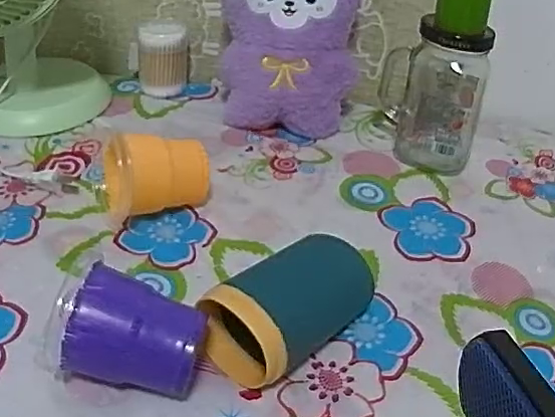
If the only one of the orange cup near (158, 174) and the purple cup near (132, 330) left unmoved is the one nearest the lens, is the purple cup near (132, 330) left unmoved?
=> Yes.
Using a depth slice that isolates whichever of the purple cup near (132, 330) and the orange cup near (158, 174) is nearer, would the slice contain the orange cup near (158, 174)?
=> No.
